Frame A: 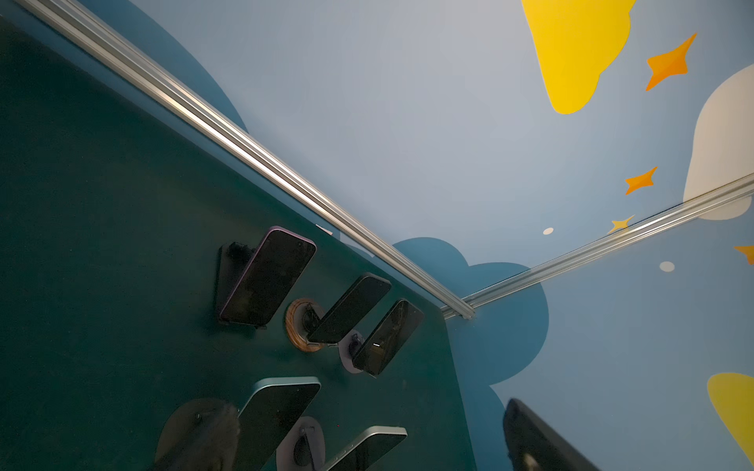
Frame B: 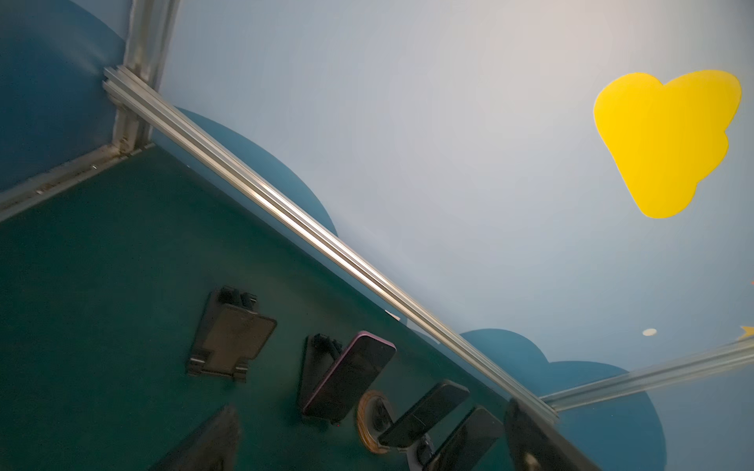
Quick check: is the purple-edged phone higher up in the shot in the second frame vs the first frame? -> no
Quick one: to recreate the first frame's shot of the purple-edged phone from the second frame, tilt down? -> yes
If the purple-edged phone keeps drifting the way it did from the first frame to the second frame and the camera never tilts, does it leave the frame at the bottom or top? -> bottom
